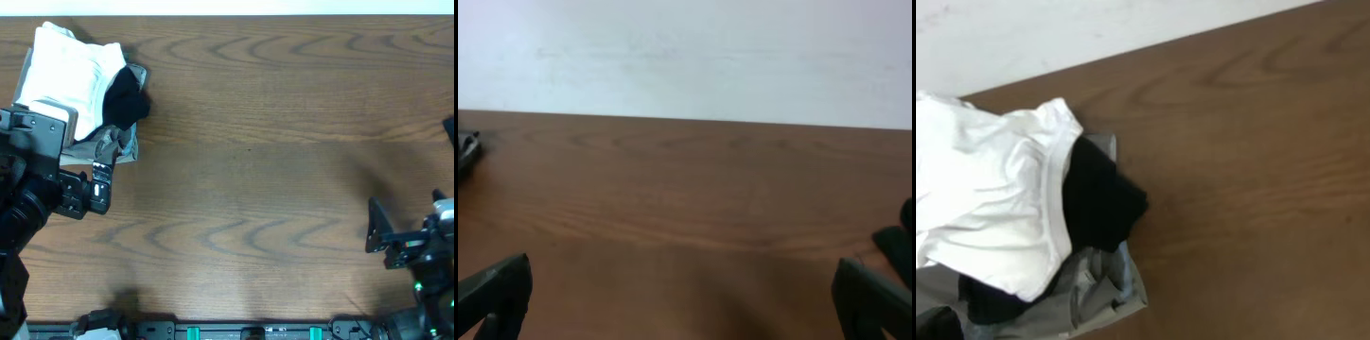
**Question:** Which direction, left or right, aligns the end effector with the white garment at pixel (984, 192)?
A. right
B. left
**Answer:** B.

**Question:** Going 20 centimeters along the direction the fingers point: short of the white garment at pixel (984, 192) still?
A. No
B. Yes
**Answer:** B.

